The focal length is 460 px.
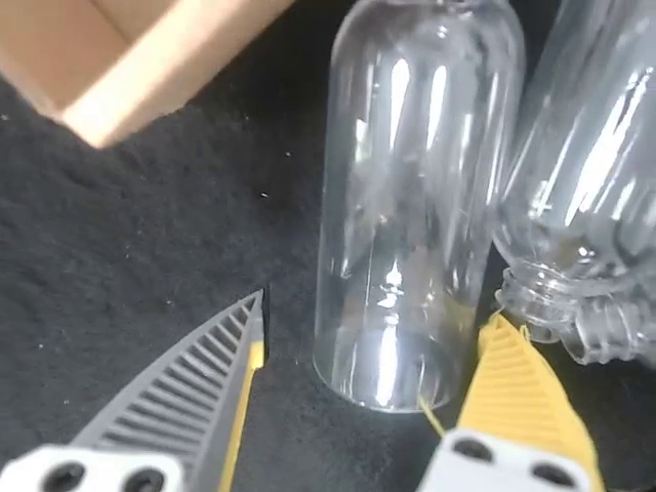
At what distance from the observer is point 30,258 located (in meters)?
0.152

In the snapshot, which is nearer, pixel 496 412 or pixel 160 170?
pixel 496 412

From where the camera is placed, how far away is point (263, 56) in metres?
0.129

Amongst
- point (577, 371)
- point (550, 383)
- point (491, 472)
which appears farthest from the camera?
point (577, 371)

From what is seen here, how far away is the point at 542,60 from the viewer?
0.391ft

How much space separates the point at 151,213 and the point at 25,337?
0.067 m

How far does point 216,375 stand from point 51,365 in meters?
0.100

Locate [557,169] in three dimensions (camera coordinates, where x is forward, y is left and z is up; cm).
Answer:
(11.8, -6.1, 1.8)

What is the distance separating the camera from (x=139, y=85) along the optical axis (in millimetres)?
77

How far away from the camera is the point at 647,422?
16.1 cm

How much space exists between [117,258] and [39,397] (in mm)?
66

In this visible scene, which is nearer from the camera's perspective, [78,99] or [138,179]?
[78,99]

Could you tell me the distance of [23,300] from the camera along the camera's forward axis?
0.516 feet

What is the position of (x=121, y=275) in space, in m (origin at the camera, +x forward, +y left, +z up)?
(0.153, 0.064, -0.011)

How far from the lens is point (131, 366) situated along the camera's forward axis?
165mm

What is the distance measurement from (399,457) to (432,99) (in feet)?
0.432

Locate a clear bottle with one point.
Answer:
(410, 196)

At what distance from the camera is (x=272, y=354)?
0.528 feet
